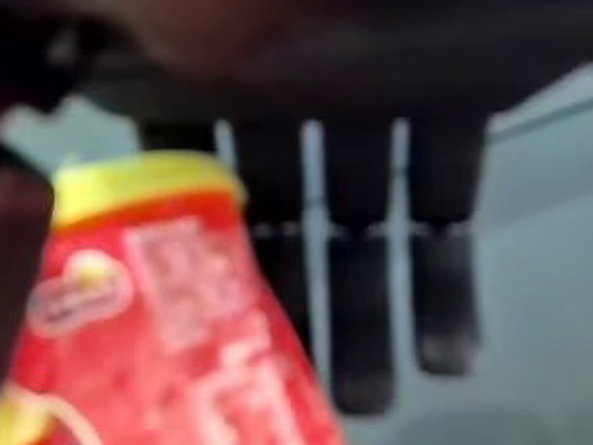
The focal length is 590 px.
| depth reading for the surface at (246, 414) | 8 cm |
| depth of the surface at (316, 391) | 9 cm |
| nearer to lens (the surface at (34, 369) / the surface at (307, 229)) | the surface at (34, 369) |
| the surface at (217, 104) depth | 7 cm |
